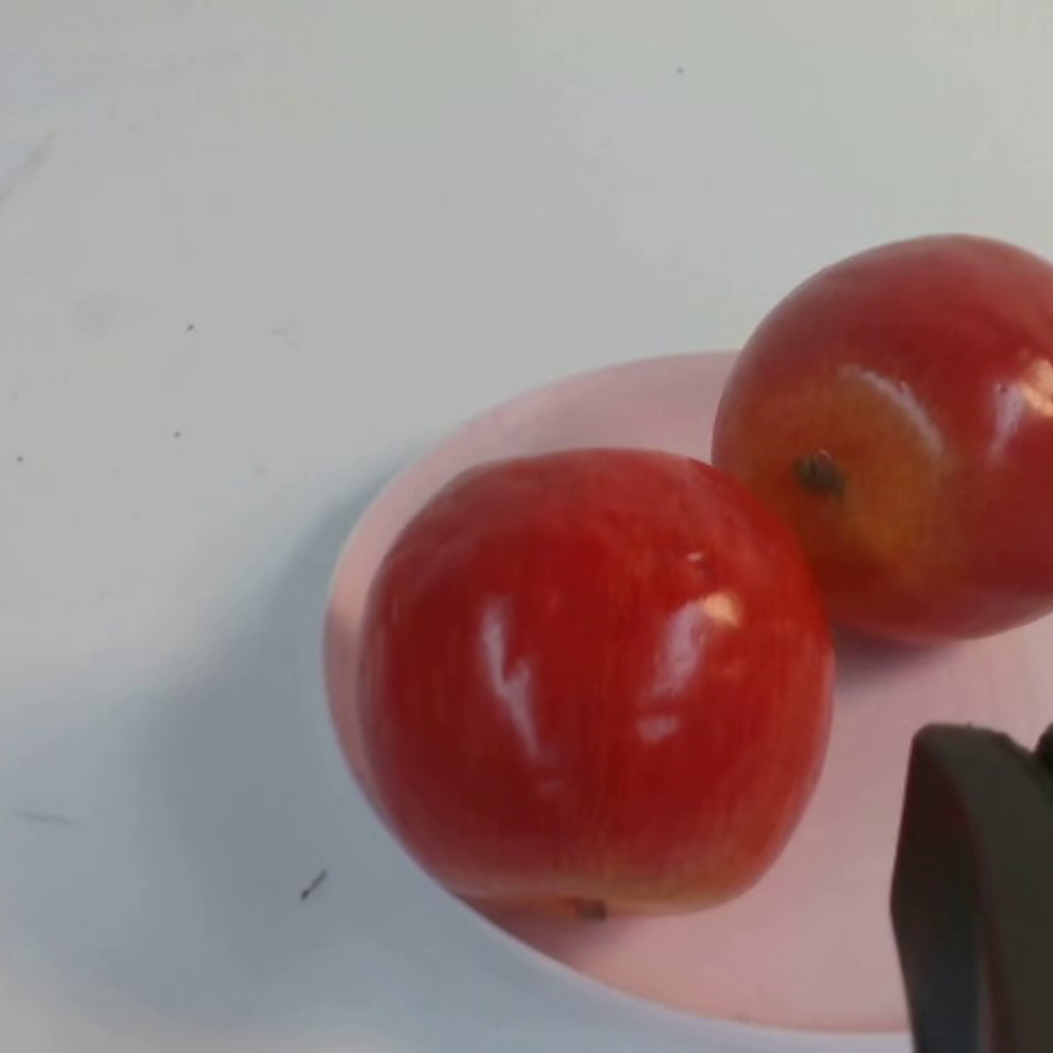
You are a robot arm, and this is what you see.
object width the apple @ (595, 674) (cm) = 8
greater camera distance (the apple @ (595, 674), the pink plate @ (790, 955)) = pink plate
